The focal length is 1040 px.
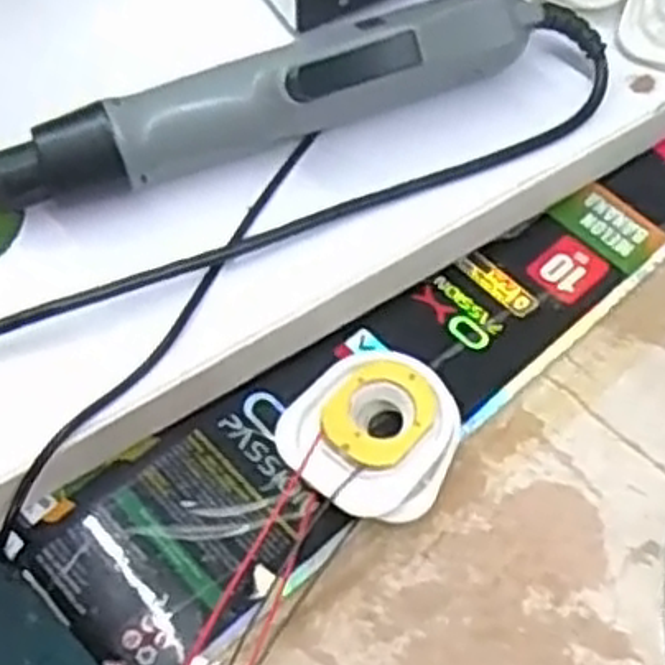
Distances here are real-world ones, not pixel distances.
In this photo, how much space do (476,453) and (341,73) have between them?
0.141m

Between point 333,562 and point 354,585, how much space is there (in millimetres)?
10

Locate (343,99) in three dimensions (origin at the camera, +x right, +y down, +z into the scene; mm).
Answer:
(4, -89, 398)

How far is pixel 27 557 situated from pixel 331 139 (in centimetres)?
18.8

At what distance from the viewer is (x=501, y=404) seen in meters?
0.374

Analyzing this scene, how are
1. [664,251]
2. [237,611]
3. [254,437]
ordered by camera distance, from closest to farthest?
[237,611] → [254,437] → [664,251]

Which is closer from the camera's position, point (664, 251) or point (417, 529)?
point (417, 529)

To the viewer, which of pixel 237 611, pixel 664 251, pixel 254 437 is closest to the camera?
pixel 237 611

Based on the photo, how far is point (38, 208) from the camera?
37.7 cm

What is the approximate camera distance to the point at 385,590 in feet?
1.106

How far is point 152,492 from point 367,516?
7.4 cm

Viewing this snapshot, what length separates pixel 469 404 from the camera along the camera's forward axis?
1.222ft

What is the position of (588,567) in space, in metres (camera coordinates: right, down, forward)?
(0.085, 0.078, 0.342)

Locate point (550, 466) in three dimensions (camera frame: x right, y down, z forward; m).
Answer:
(0.076, 0.047, 0.361)

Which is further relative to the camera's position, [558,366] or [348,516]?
[558,366]

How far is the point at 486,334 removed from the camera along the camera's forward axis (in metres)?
0.388

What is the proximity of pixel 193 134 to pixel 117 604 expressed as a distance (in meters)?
0.159

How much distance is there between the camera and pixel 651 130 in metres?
0.425

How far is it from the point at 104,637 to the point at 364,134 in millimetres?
207

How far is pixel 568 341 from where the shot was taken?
15.29 inches

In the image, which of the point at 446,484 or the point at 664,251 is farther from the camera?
the point at 664,251

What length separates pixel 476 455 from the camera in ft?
1.190

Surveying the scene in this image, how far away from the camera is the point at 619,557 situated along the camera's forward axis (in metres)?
0.344
